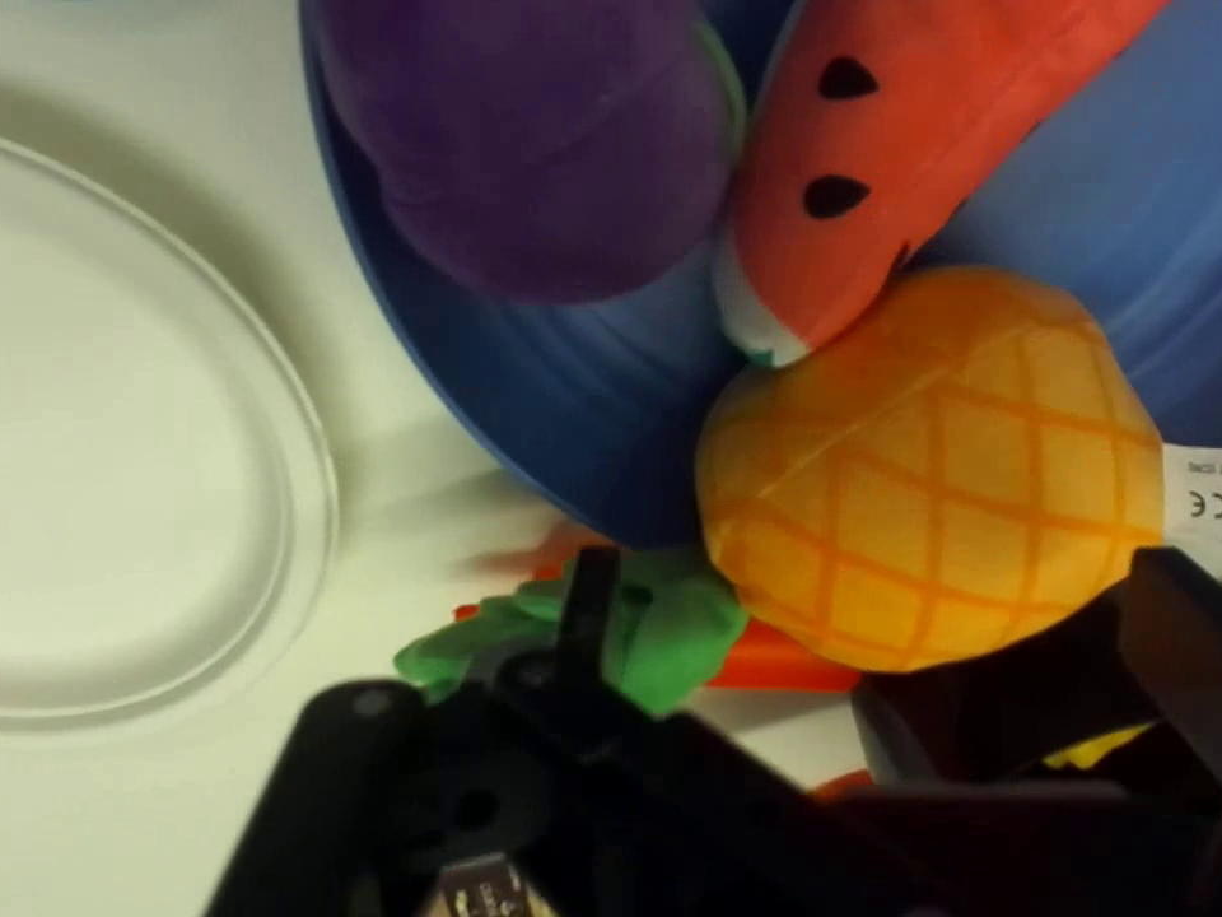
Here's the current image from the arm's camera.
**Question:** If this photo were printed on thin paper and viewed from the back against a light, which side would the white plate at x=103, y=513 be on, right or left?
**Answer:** right

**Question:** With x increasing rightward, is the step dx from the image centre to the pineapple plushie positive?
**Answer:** yes

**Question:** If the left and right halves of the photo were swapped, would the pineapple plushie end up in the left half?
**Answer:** yes

